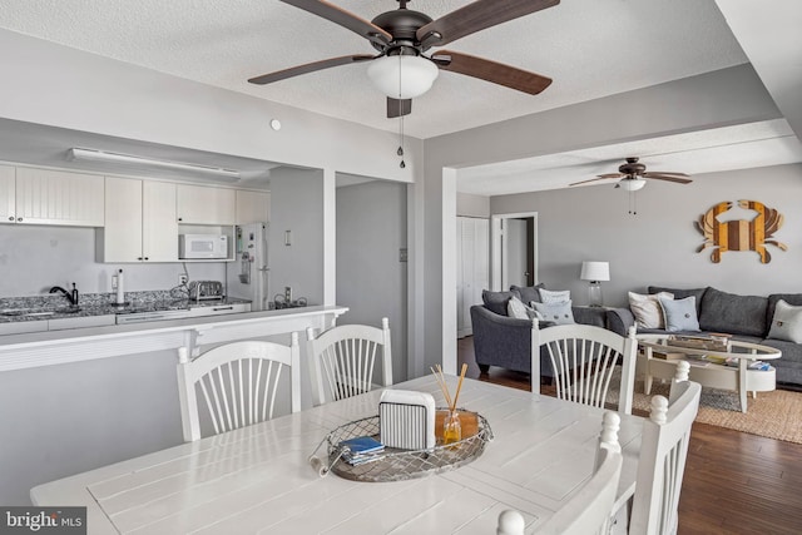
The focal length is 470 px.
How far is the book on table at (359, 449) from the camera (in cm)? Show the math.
Edge pixels: (341, 457), (384, 446)
Actual size ≈ 13.1 cm
Size in pixels = √((384 - 341)² + (457 - 446)²) = 44 px
Depth = focal length × actual size / size in pixels = 470 × 13.1 / 44 = 139.9 cm
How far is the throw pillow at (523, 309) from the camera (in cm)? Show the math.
Edge pixels: (509, 298), (537, 318)
Actual size ≈ 38.8 cm
Size in pixels = √((537 - 509)² + (318 - 298)²) = 34 px
Depth = focal length × actual size / size in pixels = 470 × 38.8 / 34 = 536.4 cm
